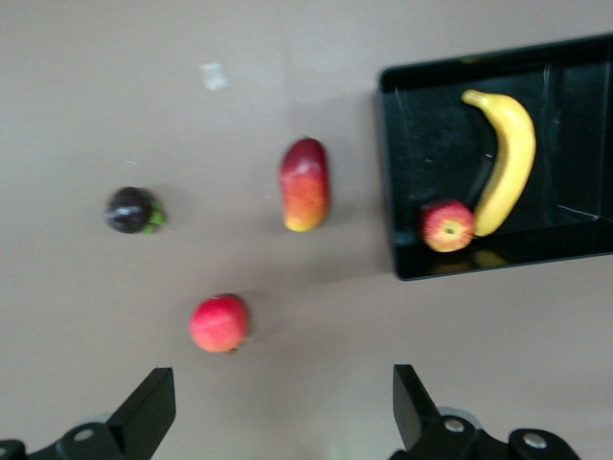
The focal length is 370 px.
Sorting the apple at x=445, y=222 and the pomegranate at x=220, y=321 by pixel x in ascending order, which comes first, the apple or the pomegranate?
=> the pomegranate
Working rightmost-first in the camera view, which should be grasped before the other, the pomegranate or the apple?
=> the apple
Turning the camera which way, left or right, would fail to move the banana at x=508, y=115 toward the centre of the frame?
=> left
The banana should sit in the middle of the final image. Adding canvas is not allowed, only trimming: which side, left or right?
=> left
